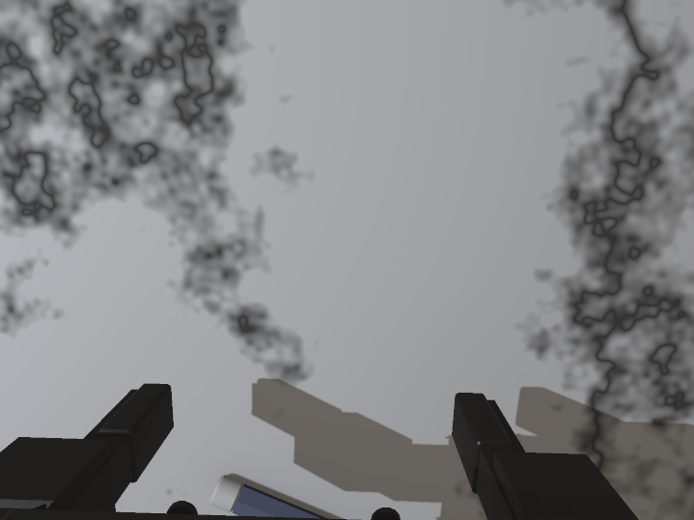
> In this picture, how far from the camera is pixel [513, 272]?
About 5.9 in.
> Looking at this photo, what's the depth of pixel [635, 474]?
About 6.3 in.
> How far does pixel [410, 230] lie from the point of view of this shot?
About 5.9 in.
